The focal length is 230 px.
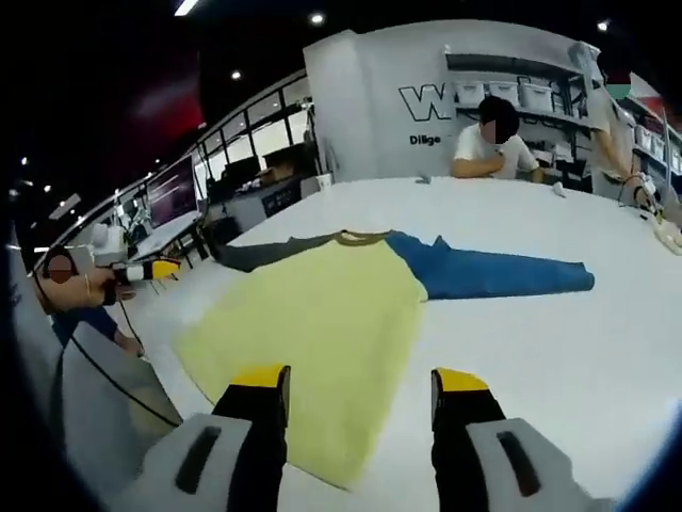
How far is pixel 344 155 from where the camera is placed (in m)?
2.54

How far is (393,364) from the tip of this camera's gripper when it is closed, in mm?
106

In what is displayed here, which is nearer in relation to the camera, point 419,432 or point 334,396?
point 419,432

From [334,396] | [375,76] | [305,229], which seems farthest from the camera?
[375,76]

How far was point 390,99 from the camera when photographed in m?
2.16

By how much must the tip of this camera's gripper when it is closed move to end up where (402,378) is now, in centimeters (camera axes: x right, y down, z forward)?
(3.8, 5.7, 7.4)

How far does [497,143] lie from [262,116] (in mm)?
4165

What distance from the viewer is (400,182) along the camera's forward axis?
982 mm

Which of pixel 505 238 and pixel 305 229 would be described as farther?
pixel 305 229

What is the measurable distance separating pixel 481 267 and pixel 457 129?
2568 mm

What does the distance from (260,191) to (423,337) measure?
2313mm

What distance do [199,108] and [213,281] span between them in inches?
22.96

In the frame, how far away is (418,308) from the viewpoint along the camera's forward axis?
28.1cm

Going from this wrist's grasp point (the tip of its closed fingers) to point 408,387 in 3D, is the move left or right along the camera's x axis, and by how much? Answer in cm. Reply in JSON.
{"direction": "right", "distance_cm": 4.3}

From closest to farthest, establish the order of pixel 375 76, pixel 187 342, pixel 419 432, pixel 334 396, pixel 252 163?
pixel 419 432
pixel 334 396
pixel 187 342
pixel 375 76
pixel 252 163

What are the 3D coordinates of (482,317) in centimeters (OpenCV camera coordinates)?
(16.2, 6.4, 24.4)

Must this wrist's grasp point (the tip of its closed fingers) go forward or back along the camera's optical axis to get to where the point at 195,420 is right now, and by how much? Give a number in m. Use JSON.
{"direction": "back", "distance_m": 0.079}

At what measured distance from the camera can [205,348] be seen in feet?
0.92

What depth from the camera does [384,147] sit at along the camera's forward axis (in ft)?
8.31

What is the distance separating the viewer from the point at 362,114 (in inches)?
86.47

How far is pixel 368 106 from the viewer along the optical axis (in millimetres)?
2160

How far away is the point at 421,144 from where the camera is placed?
7.710ft

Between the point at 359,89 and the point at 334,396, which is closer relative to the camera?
the point at 334,396

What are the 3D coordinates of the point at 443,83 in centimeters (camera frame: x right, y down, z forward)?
(105.4, -211.7, 180.3)

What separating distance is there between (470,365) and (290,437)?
0.19 m

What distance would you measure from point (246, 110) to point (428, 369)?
16.495 ft

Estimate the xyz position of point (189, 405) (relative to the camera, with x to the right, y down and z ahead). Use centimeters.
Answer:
(-21.0, 17.9, 18.8)
